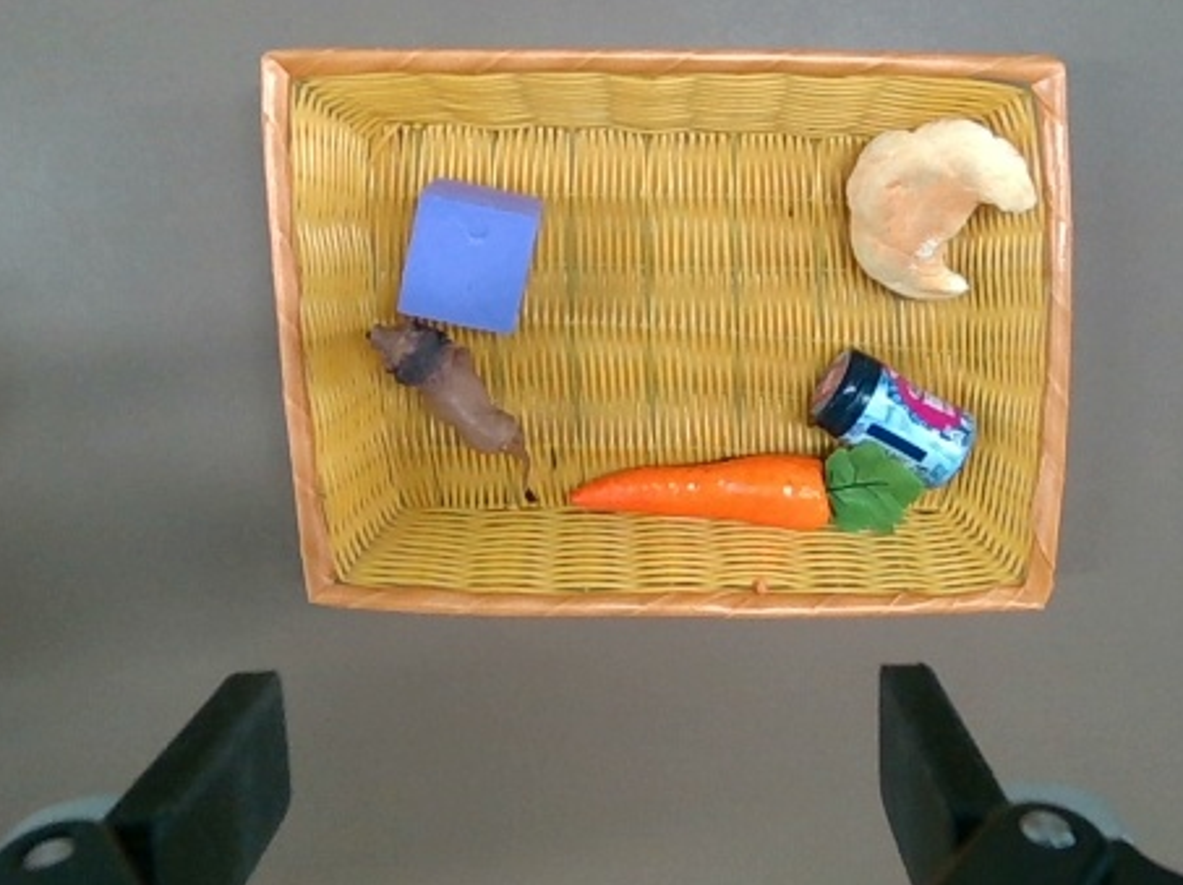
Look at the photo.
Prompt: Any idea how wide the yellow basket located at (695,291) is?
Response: About 394 mm, judging by the image.

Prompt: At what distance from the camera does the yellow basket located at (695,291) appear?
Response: Estimated at 562 mm.

